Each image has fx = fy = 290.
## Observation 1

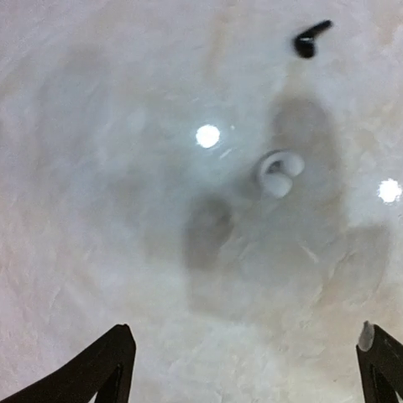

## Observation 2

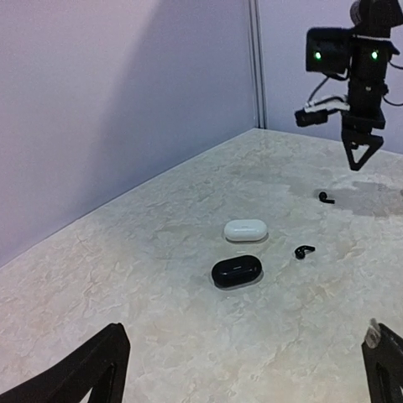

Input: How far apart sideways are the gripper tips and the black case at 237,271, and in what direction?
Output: left 11 mm
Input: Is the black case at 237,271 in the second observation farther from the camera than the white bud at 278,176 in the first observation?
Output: yes
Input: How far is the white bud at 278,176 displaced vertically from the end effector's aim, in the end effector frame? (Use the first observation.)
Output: up 24 mm
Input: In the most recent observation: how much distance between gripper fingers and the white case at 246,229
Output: about 344 mm
